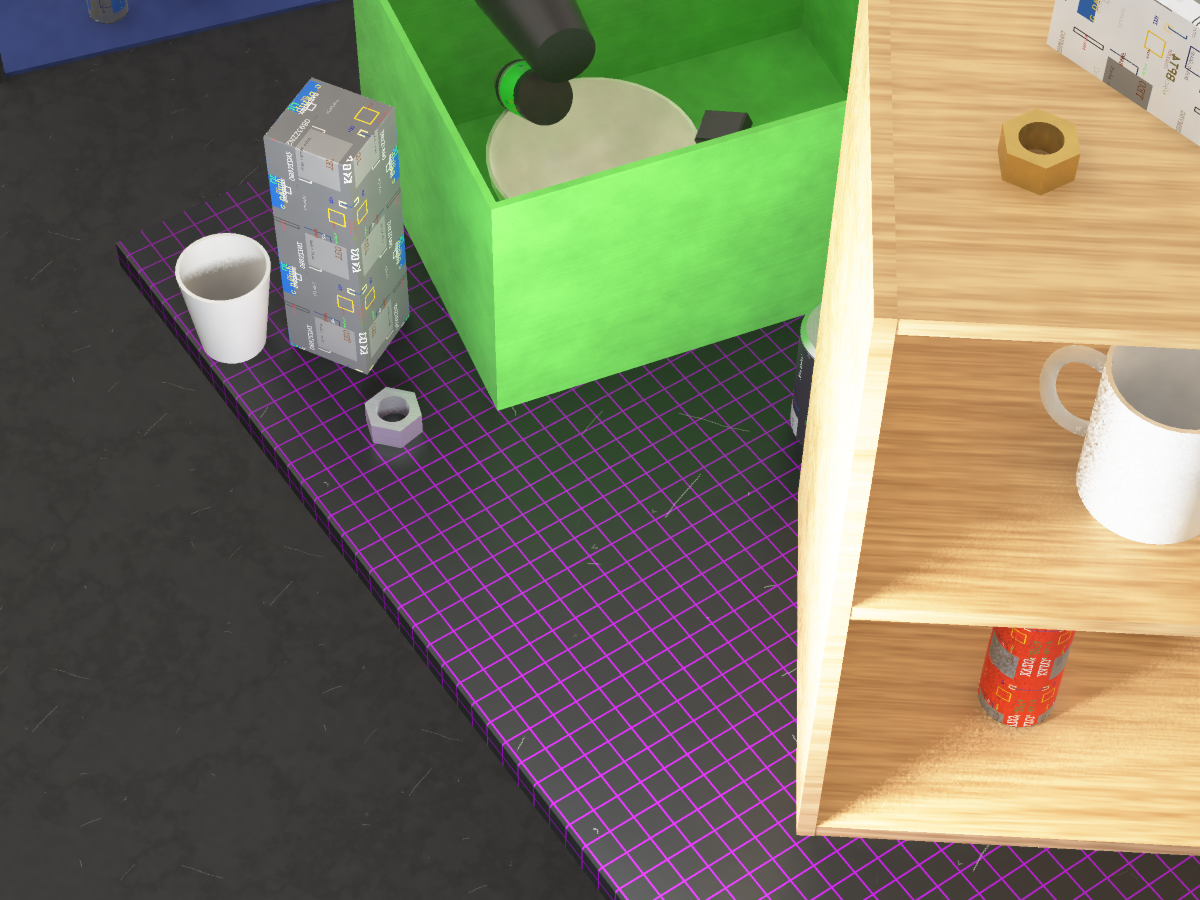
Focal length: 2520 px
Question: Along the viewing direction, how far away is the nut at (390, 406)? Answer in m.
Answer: 1.90

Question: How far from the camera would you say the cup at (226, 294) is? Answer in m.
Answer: 1.94

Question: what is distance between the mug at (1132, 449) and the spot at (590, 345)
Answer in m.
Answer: 0.55

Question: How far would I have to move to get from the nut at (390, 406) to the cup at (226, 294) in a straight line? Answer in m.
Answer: 0.16

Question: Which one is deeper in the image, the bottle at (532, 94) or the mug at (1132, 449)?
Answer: bottle

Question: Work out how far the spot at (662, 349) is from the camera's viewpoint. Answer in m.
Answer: 1.93

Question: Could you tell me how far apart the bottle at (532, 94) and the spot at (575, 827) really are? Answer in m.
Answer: 0.57

